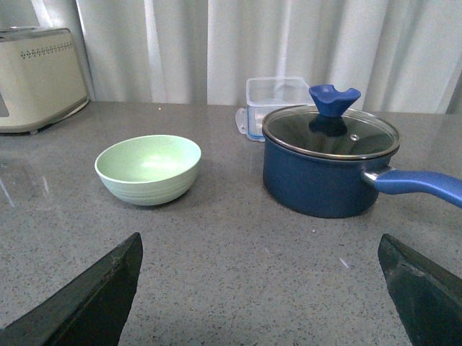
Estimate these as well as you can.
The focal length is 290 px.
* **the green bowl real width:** 0.12 meters.
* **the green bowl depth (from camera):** 0.42 meters.
